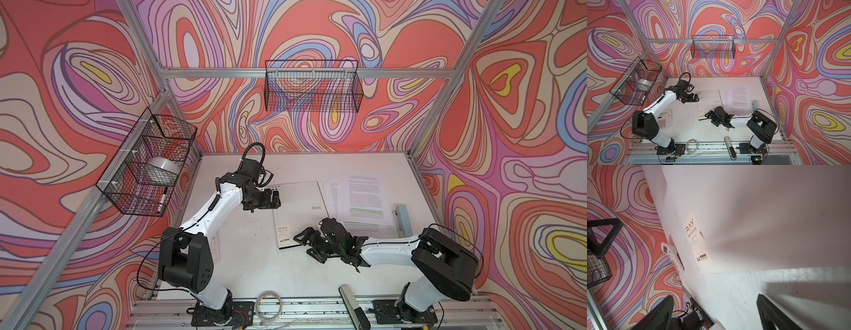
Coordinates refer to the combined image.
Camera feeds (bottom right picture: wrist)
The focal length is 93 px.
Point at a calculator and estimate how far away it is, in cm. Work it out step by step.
Location: (672, 256)
Edge pixels: (664, 242), (684, 270)
Span in the image = sqrt((684 - 664)**2 + (270 - 242)**2) = 34 px
Real span ~ 13.7 cm
Distance = focal length * real span / span in the image = 93 * 13.7 / 34 = 37.5 cm
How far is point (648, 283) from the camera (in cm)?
53.3
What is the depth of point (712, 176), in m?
0.092
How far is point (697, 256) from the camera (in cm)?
21.2
